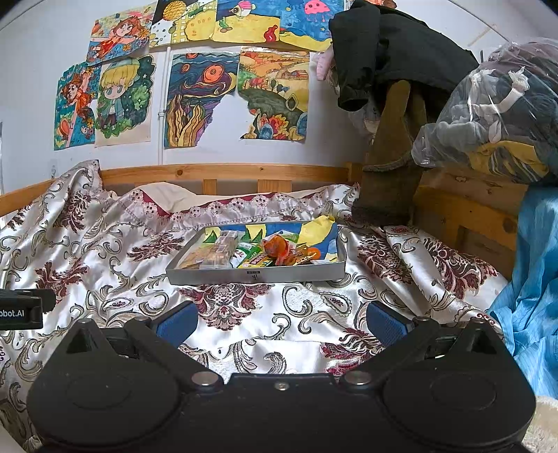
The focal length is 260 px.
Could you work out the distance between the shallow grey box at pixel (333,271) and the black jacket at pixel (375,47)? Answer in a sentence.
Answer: The distance separating the shallow grey box at pixel (333,271) and the black jacket at pixel (375,47) is roughly 54.6 cm.
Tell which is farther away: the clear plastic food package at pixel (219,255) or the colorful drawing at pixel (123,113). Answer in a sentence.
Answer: In terms of distance to the camera, between the clear plastic food package at pixel (219,255) and the colorful drawing at pixel (123,113) the larger belongs to the colorful drawing.
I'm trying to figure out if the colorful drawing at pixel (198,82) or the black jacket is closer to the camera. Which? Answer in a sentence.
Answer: Looking at the colorful drawing at pixel (198,82) and the black jacket, what sits nearer the lens is the black jacket.
